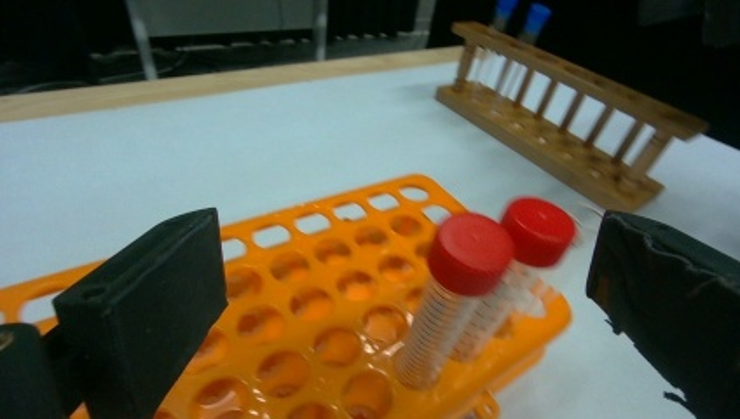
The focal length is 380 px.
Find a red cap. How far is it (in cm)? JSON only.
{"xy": [472, 248], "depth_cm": 9.4}
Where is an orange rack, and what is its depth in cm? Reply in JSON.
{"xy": [327, 273], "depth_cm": 17.4}
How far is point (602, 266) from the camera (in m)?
0.080
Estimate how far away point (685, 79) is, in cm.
80.9
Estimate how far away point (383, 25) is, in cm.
249.5
